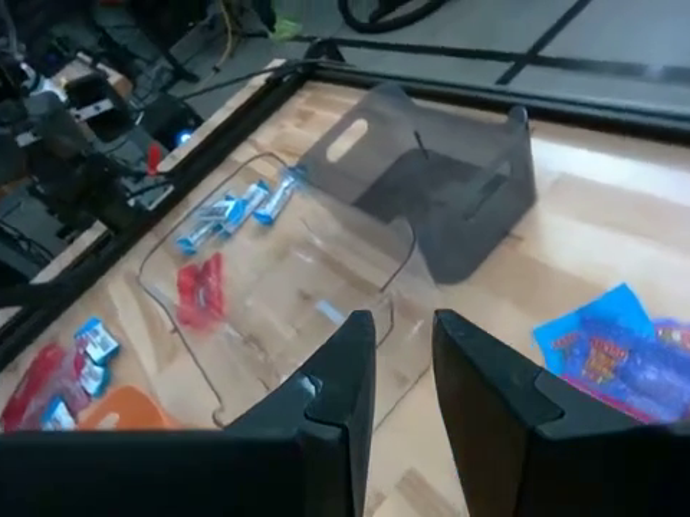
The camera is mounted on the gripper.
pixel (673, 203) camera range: 31 cm
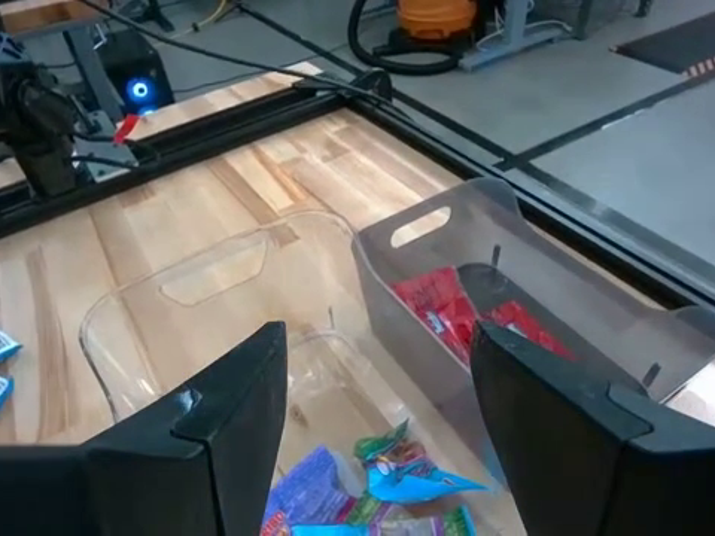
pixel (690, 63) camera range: 248 cm
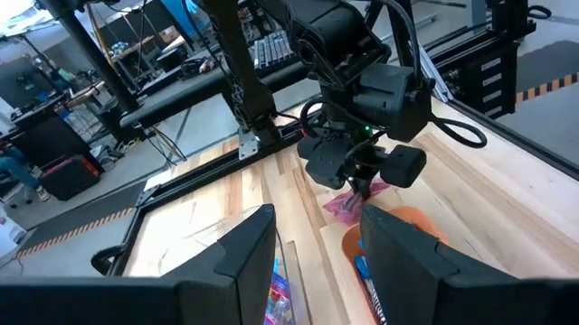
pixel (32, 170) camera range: 371 cm
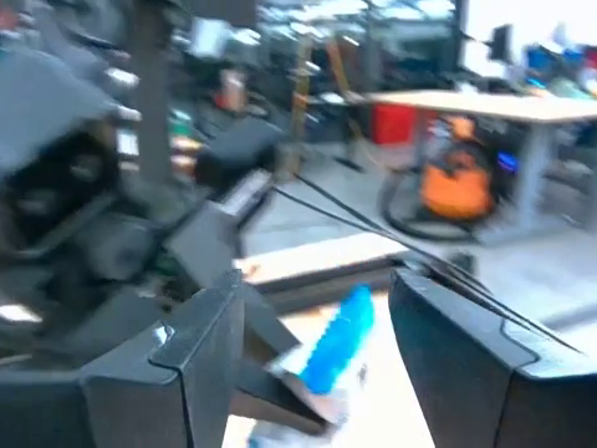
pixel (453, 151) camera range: 296 cm
